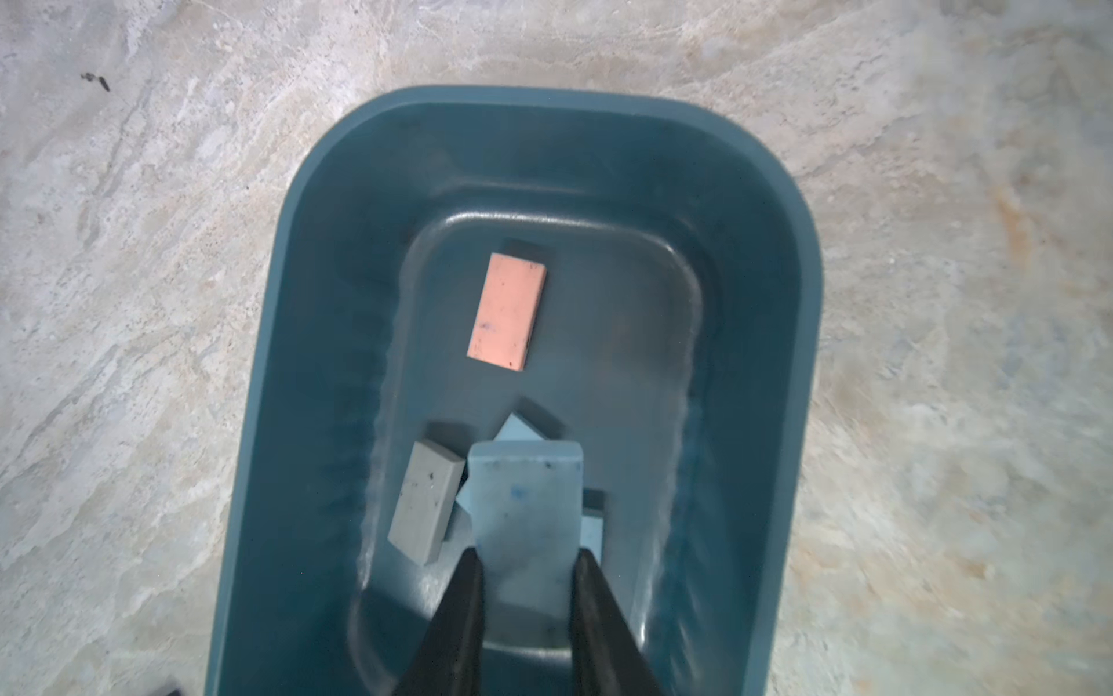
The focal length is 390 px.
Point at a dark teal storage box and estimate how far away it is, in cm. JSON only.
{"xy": [632, 192], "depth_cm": 14.7}
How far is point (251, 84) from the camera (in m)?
0.21
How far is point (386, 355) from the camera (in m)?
0.18
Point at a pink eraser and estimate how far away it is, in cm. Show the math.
Position in the image: (516, 279)
Endpoints: (479, 305), (534, 318)
Size in pixels = √((534 - 479)² + (318 - 305)²) = 57 px
True size ≈ 2.4 cm
Depth = focal length · true size / size in pixels = 390 · 2.4 / 57 = 16.4 cm
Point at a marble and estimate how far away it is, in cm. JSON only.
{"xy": [933, 112], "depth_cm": 15.8}
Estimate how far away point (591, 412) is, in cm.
17.1
